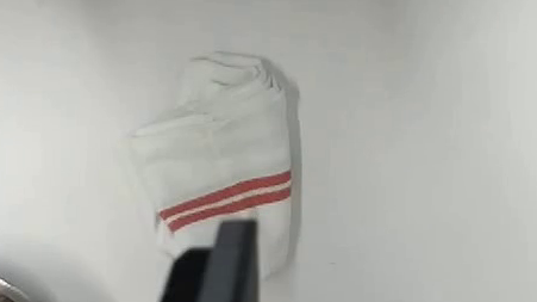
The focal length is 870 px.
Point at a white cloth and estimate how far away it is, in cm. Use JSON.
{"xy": [208, 149], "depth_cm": 74.9}
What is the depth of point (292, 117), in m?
0.770
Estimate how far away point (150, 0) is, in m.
0.734
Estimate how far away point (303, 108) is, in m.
0.769
